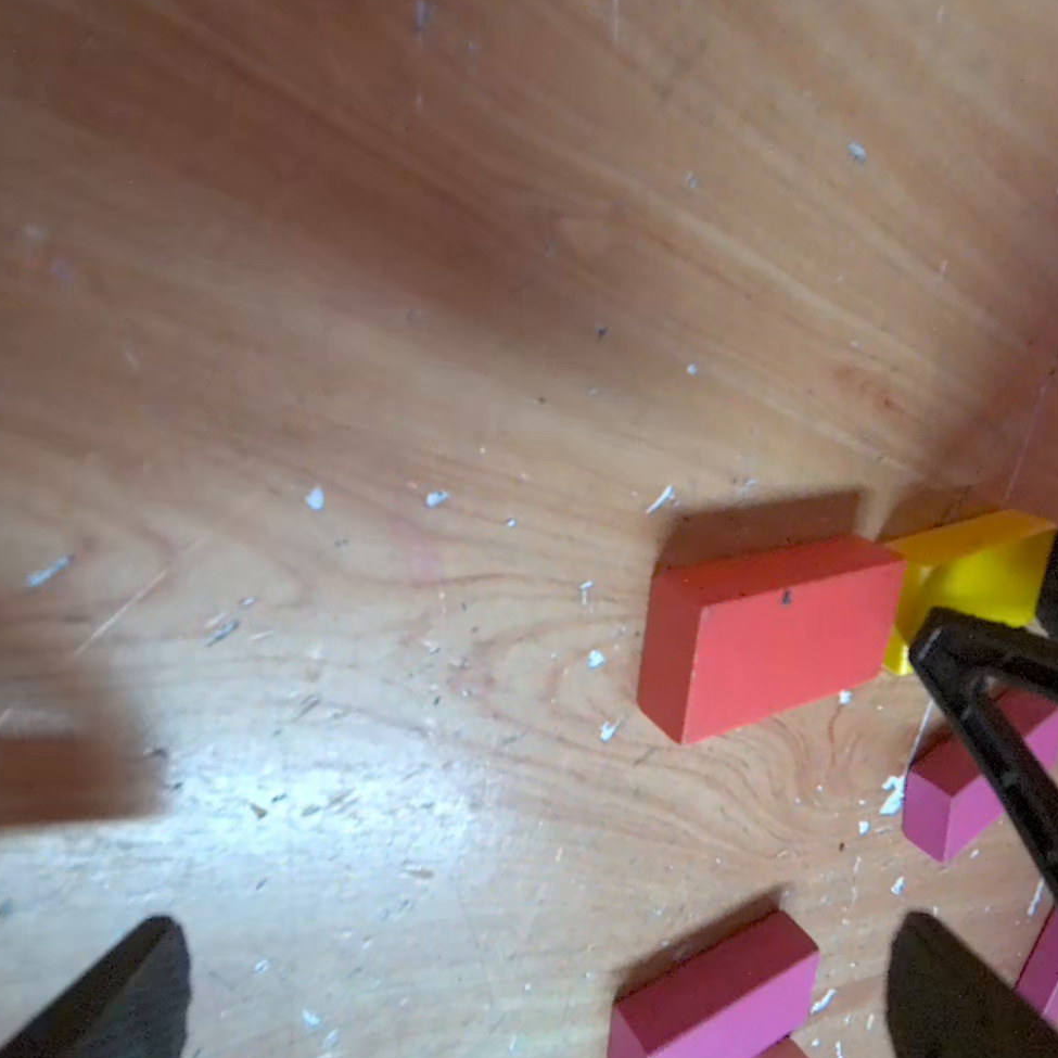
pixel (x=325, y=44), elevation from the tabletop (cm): 0
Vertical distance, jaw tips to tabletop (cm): 4
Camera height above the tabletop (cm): 10
